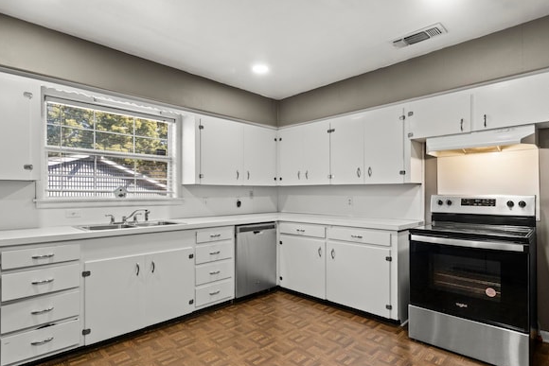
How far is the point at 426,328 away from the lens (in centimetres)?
268

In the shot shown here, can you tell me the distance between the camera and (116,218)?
333 centimetres

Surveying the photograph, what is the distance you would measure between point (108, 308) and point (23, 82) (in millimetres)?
1972

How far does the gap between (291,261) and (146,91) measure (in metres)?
2.53

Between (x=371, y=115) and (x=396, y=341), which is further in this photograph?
(x=371, y=115)

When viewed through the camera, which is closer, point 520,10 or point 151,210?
point 520,10

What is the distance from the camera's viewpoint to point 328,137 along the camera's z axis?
4.11m

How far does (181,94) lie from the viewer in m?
3.73

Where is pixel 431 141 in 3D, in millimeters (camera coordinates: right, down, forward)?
(1504, -399, 3103)

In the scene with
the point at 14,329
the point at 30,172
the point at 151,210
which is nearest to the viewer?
the point at 14,329

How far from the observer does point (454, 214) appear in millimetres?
3032

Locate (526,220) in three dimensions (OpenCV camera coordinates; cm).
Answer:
(210, 32, 269)

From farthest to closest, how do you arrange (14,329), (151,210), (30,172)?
(151,210) → (30,172) → (14,329)

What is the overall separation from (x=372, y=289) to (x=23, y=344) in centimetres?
288

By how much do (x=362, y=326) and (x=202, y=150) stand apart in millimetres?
2559

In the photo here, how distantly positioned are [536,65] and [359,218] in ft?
6.99

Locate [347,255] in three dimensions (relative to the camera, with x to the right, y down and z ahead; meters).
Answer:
(0.77, 0.77, 3.40)

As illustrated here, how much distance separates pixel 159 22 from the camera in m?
2.69

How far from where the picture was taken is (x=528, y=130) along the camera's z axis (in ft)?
8.46

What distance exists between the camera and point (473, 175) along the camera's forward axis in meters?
3.14

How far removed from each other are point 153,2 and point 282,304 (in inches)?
123

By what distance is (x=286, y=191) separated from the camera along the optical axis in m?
4.96
